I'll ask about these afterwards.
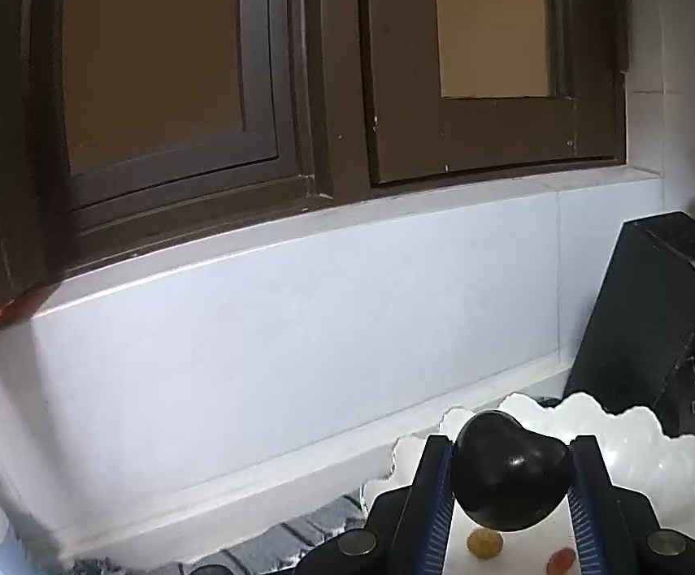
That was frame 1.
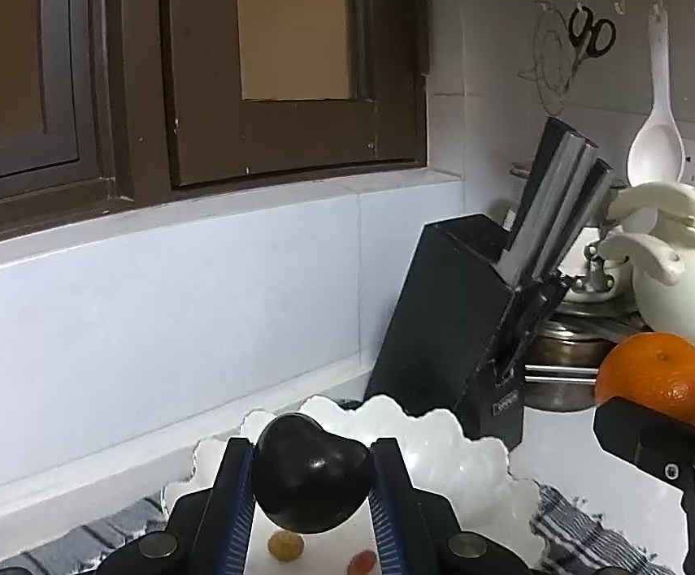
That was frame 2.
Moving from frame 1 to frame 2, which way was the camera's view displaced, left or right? Right.
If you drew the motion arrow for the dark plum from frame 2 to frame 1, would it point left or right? Right.
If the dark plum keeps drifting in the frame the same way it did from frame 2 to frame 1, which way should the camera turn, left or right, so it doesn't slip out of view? Right.
